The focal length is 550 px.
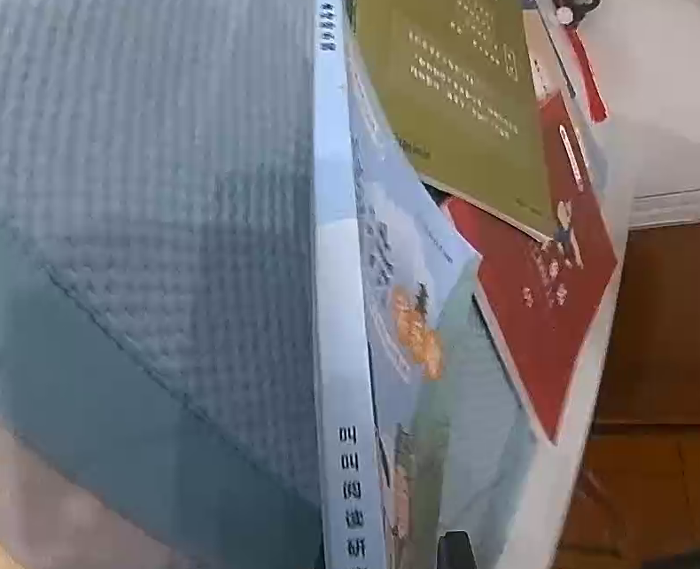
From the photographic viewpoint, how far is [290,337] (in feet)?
0.61

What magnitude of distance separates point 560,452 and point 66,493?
329 mm

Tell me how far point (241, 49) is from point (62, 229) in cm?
9.6

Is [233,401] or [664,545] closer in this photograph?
[233,401]

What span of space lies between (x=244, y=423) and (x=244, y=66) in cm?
12.6

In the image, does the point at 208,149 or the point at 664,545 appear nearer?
the point at 208,149

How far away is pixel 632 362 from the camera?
19.98 inches

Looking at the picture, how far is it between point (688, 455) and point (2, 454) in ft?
1.73

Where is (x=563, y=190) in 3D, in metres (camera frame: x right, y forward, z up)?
(0.151, 0.372, 0.074)

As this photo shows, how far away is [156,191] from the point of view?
0.16m

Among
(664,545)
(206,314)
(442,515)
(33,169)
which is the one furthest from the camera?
(664,545)

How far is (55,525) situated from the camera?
119 mm

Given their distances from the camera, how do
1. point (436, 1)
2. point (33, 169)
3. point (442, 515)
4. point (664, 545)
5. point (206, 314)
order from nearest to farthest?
1. point (33, 169)
2. point (206, 314)
3. point (442, 515)
4. point (436, 1)
5. point (664, 545)

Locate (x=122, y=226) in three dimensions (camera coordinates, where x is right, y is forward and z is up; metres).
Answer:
(-0.064, 0.147, 0.019)

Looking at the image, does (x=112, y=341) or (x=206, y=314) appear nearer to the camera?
(x=112, y=341)

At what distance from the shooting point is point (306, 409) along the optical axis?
0.606 feet

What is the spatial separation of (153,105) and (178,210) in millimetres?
36

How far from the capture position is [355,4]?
8.97 inches

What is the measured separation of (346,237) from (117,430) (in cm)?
9.0

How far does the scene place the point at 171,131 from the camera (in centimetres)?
16.2

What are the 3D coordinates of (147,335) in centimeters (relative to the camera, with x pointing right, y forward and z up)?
(-5.7, 14.7, -1.2)

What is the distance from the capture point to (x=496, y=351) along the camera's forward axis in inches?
11.24

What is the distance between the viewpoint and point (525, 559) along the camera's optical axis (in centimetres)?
29.6
